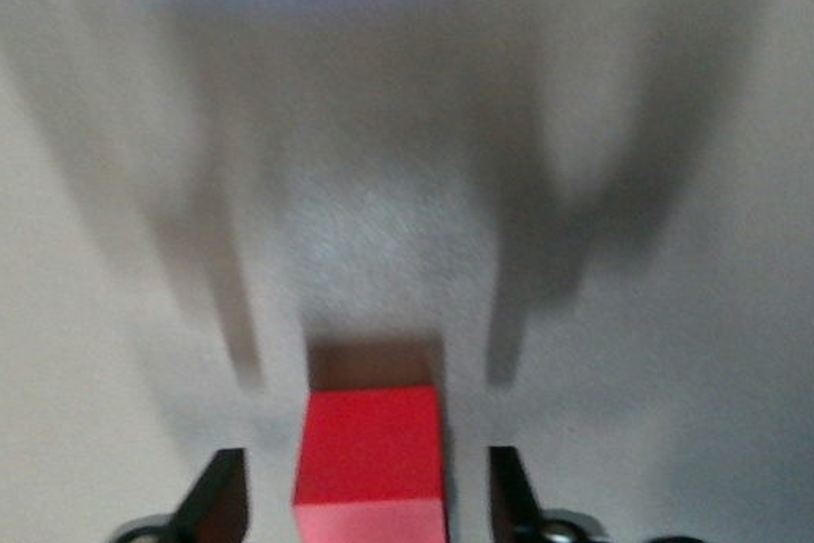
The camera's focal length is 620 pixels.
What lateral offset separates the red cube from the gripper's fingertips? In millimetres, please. 2 millimetres to the right, more or less.
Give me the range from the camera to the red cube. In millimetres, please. It's roughly 139 millimetres from the lens.
